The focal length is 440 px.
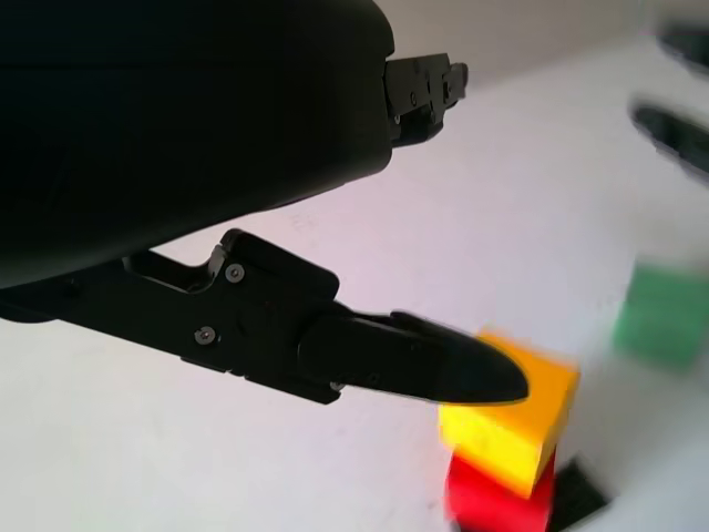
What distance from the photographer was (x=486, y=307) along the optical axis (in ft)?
1.054

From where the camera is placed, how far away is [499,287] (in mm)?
325
